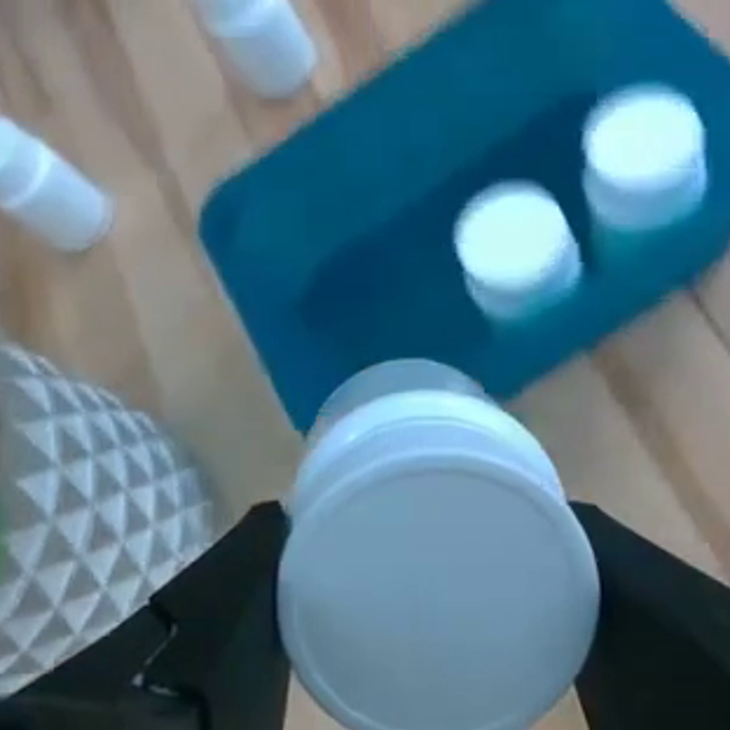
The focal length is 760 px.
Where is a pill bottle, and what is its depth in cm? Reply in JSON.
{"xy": [438, 574], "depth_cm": 8.3}
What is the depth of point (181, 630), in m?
0.07
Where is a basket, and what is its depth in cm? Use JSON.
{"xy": [324, 235], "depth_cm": 35.0}
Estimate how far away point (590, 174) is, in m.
0.25
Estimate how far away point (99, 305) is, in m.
0.40
